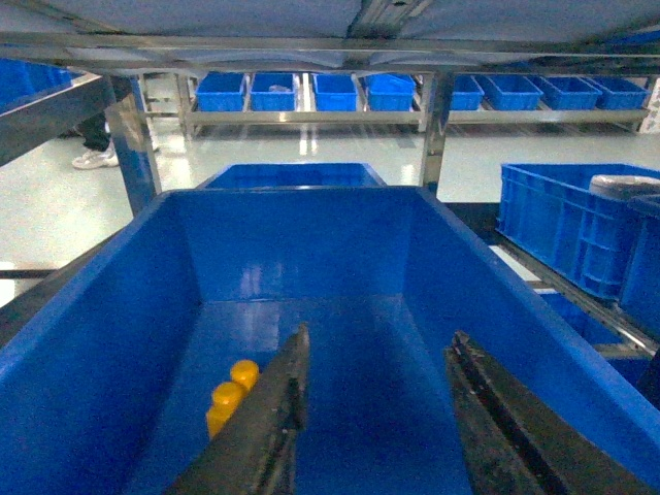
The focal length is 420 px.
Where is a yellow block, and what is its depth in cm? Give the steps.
Pixel: (243, 373)
Opposite edges: (238, 383), (253, 361)
Size in the image = √((253 − 238)² + (383 − 361)²) = 27 px
Actual size ≈ 2.5 cm
Distance from the camera = focal length × actual size ÷ size in the image = 420 × 2.5 ÷ 27 = 38.9 cm
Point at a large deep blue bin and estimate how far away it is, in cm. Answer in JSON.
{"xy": [241, 175], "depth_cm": 99.0}
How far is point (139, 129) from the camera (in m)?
0.859
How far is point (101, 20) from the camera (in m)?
0.317
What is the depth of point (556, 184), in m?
0.771
